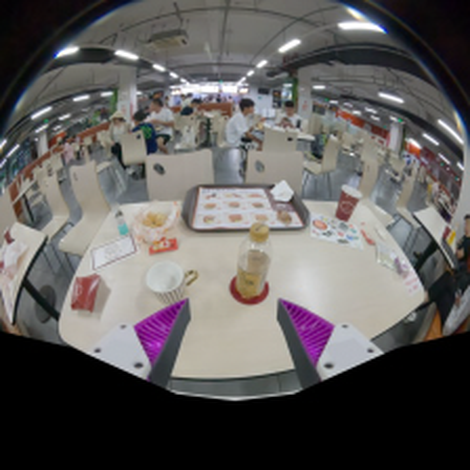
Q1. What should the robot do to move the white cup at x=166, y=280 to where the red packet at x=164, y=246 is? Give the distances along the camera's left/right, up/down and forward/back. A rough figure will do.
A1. left: 4cm, up: 7cm, forward: 10cm

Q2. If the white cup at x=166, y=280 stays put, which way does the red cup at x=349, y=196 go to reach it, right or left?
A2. left

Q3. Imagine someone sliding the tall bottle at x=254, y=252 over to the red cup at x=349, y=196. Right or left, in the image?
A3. right

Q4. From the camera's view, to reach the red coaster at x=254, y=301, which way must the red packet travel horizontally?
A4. right

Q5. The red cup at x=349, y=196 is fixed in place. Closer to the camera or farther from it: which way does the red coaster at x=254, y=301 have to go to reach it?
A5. farther

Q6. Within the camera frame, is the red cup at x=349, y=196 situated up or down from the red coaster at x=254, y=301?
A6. up

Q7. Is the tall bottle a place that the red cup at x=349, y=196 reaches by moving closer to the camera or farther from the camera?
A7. closer

